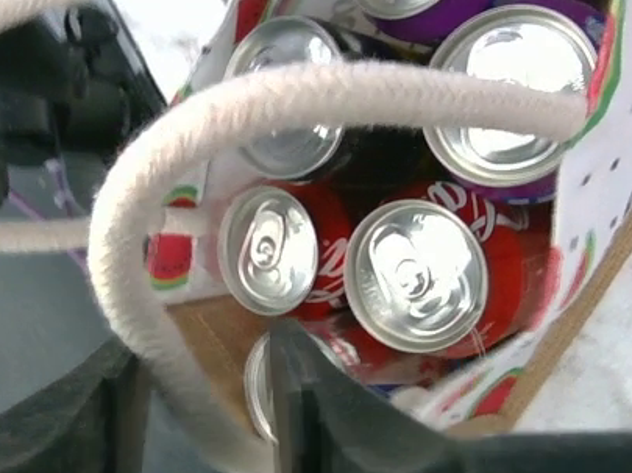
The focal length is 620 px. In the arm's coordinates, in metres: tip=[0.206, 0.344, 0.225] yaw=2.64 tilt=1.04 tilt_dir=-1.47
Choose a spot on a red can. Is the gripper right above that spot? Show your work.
Red can: at (445, 263)
Where the gripper would land: (399, 283)
Gap right in the picture: about 0.017 m
Gap up in the picture: about 0.009 m
Picture right, in the arm's axes = (cos(yaw), sin(yaw)) = (cos(2.64), sin(2.64)) = (-0.877, 0.481)
Picture up, in the arm's axes = (-sin(yaw), cos(yaw)) = (-0.481, -0.877)
Move = gap right * picture right + gap up * picture up = 0.017 * (-0.877, 0.481) + 0.009 * (-0.481, -0.877) = (-0.019, 0.000) m
New position = tip + move = (0.206, 0.344) + (-0.019, 0.000) = (0.187, 0.344) m
Distance to move = sqrt((-0.019)^2 + 0.000^2) = 0.019 m
Lined up (within 0.02 m)? 0.019 < 0.02, so yes
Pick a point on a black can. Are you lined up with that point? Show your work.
Black can: at (345, 156)
Where the gripper would land: (399, 283)
Gap right in the picture: about -0.009 m
Gap up in the picture: about 0.044 m
Picture right, in the arm's axes = (cos(yaw), sin(yaw)) = (cos(2.64), sin(2.64)) = (-0.877, 0.481)
Picture up, in the arm's axes = (-sin(yaw), cos(yaw)) = (-0.481, -0.877)
Move = gap right * picture right + gap up * picture up = -0.009 * (-0.877, 0.481) + 0.044 * (-0.481, -0.877) = (-0.013, -0.043) m
New position = tip + move = (0.206, 0.344) + (-0.013, -0.043) = (0.193, 0.301) m
Distance to move = sqrt((-0.013)^2 + (-0.043)^2) = 0.045 m
Lined up (within 0.02 m)? 0.045 >= 0.02, so no
